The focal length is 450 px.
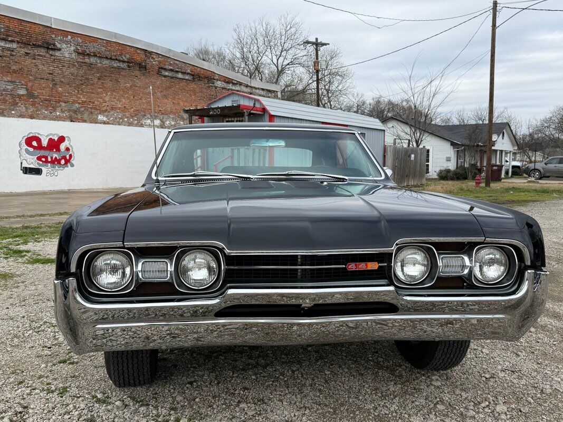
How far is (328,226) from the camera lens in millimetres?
1830

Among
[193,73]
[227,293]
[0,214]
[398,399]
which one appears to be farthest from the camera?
[193,73]

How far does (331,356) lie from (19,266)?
164 inches

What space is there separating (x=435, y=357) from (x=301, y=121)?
1140 centimetres

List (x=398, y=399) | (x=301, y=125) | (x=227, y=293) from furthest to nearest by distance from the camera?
(x=301, y=125), (x=398, y=399), (x=227, y=293)

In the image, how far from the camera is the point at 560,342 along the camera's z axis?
3.11 m

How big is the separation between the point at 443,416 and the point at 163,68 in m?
19.6

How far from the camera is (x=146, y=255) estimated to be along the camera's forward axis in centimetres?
180

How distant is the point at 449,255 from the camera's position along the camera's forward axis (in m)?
1.89

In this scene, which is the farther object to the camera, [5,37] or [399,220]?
[5,37]

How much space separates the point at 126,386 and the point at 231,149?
69.2 inches

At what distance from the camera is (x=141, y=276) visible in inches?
70.2

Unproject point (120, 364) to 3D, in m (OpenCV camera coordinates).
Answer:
(-0.78, 0.74, 2.18)

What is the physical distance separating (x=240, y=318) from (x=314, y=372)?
98 cm

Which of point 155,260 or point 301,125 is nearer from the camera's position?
point 155,260

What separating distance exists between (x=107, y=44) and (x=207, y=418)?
712 inches

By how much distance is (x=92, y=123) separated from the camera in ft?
56.5

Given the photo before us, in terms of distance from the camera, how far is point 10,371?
8.68ft

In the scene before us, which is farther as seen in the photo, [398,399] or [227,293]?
[398,399]

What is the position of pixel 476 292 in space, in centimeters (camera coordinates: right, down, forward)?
(81, 34, 188)

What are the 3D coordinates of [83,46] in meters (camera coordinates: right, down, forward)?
(-7.34, -6.08, 16.70)

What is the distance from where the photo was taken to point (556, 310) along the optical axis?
12.3 ft

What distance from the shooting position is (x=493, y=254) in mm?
1906
